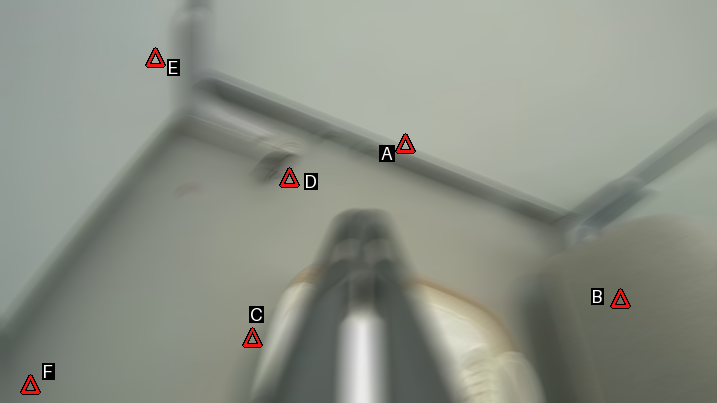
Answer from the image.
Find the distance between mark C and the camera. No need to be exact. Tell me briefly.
About 45 centimeters from the camera.
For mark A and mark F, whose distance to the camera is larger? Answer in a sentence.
Mark A is farther.
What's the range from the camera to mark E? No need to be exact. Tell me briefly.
Approximately 41 centimeters.
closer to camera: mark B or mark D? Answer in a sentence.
Mark B is nearer.
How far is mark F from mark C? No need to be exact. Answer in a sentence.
That's roughly 25 centimeters.
